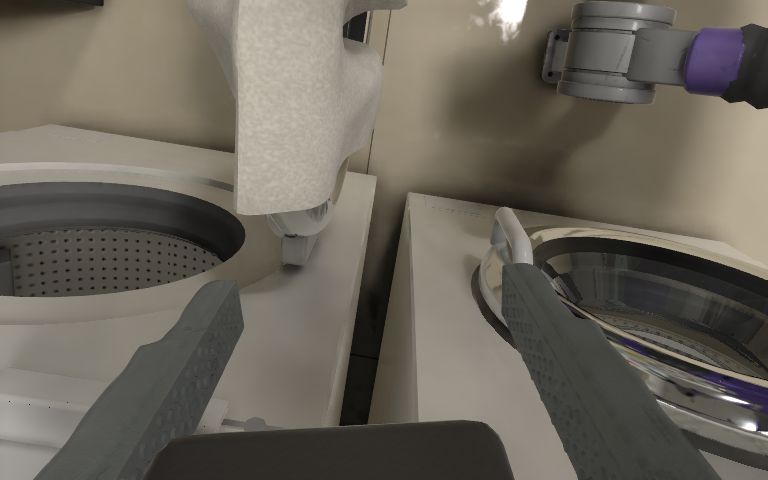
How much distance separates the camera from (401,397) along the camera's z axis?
497 millimetres

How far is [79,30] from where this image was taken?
933 millimetres

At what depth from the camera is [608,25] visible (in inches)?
20.26

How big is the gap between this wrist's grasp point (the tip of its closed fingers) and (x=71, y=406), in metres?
0.190

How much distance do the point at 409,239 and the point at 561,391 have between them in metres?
0.631

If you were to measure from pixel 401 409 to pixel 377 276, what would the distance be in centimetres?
59.3

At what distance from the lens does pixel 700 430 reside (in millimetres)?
395

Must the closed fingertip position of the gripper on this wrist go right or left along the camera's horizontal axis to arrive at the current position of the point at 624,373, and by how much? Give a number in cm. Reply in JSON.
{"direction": "right", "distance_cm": 5.2}

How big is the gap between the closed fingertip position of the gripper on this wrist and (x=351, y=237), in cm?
47.9

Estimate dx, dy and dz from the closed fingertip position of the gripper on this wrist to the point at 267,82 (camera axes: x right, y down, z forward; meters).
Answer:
(-0.062, -0.107, 0.137)

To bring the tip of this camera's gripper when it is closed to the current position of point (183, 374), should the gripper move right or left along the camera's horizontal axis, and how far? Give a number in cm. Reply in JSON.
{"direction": "left", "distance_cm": 4.1}

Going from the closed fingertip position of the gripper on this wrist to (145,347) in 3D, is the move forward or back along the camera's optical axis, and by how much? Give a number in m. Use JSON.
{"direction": "back", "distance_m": 0.040}

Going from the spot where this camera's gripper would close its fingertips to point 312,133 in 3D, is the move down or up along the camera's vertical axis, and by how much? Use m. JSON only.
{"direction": "up", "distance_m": 0.084}

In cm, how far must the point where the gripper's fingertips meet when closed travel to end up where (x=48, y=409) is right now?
19.9

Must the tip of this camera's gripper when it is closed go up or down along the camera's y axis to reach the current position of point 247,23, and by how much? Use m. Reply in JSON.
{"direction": "up", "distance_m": 0.134}

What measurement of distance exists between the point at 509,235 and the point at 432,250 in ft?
0.608

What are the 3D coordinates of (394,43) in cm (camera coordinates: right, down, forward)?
(1.8, -33.7, 92.3)

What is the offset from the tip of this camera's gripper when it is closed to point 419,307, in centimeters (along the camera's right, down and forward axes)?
(4.0, 5.0, 37.3)

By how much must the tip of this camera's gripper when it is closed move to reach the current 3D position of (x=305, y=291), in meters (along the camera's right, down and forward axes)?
(-0.067, 0.029, 0.322)

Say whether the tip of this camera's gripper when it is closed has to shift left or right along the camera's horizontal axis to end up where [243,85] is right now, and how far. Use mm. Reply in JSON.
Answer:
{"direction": "left", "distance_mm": 76}
